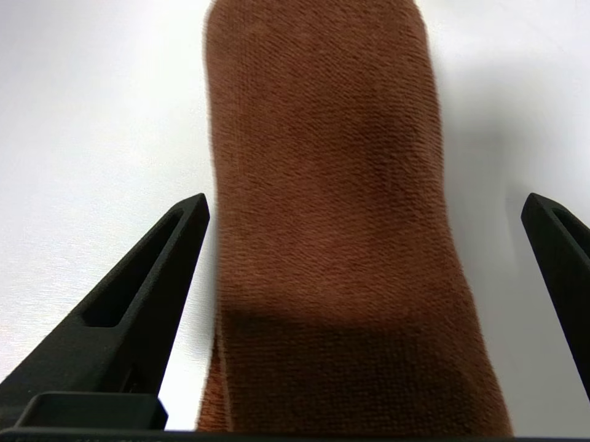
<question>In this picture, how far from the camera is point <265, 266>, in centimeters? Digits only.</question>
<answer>11.9</answer>
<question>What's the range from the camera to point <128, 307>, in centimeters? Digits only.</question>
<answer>8.5</answer>
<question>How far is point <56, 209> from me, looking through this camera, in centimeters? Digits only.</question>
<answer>15.7</answer>
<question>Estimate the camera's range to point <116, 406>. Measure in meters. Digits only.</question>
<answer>0.063</answer>
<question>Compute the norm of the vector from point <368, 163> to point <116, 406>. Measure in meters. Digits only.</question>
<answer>0.090</answer>
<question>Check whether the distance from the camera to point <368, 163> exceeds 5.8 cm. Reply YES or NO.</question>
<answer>YES</answer>
